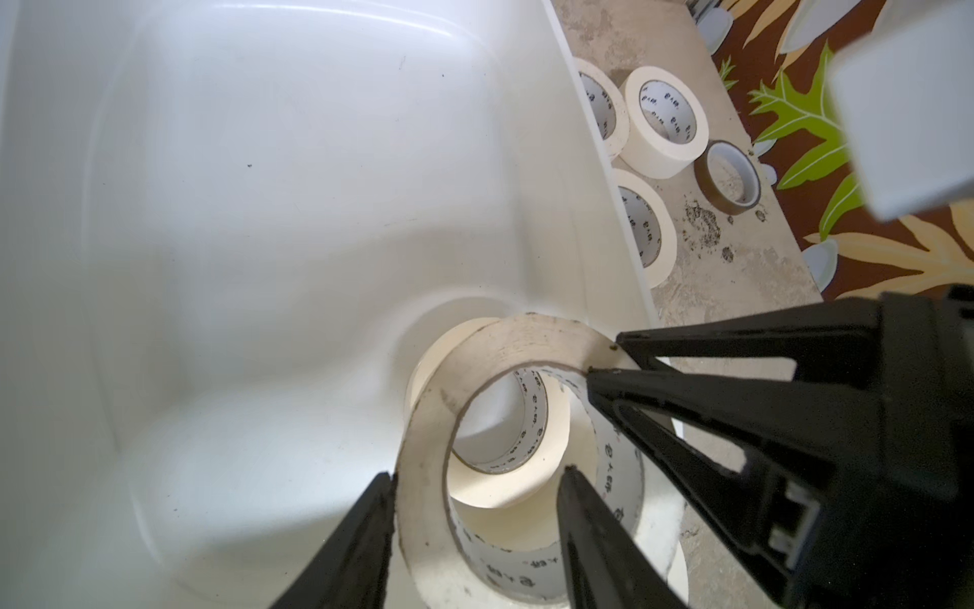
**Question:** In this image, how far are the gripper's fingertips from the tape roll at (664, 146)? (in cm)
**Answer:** The gap is 39.2cm.

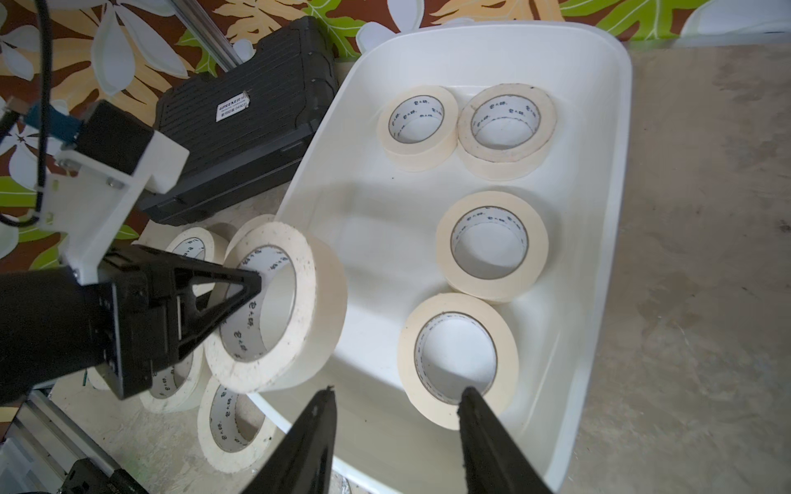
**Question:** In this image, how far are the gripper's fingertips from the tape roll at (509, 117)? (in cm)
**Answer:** The gap is 40.0cm.

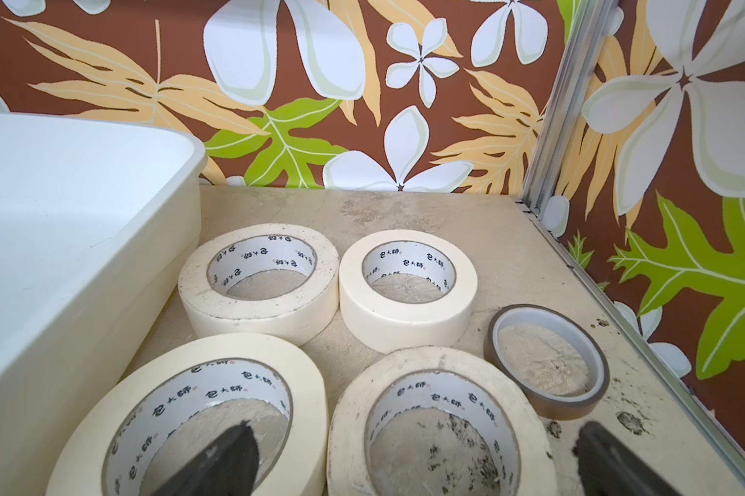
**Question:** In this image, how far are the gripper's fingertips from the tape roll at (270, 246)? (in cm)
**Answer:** The gap is 25.0cm.

